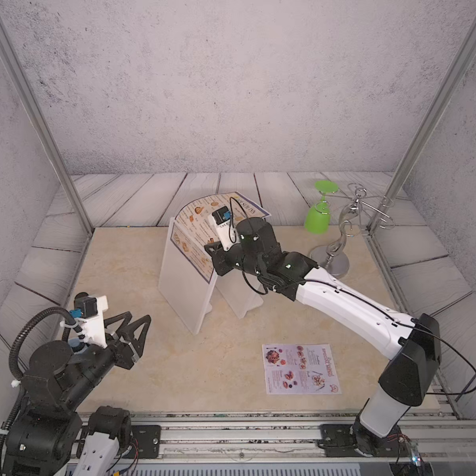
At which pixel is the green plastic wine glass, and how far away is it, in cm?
(317, 216), 102.4 cm
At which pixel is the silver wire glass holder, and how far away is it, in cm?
(365, 212), 91.0 cm
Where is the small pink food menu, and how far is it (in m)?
(302, 368), 0.870 m
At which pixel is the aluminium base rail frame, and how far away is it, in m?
(274, 437), 0.758 m
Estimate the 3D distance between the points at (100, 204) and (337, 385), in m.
1.030
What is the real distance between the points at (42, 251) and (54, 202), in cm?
18.5
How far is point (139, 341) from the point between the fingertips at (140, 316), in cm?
6.1
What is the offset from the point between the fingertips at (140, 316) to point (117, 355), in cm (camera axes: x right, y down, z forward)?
-1.7, 4.8, -9.2
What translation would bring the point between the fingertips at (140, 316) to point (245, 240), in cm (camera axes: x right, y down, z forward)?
21.3, -15.6, -4.5
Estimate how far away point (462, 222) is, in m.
0.824
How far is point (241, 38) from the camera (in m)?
0.776
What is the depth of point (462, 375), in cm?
82.8
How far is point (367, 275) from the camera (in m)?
1.086
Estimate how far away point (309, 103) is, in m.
0.902
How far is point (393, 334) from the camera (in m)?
0.451
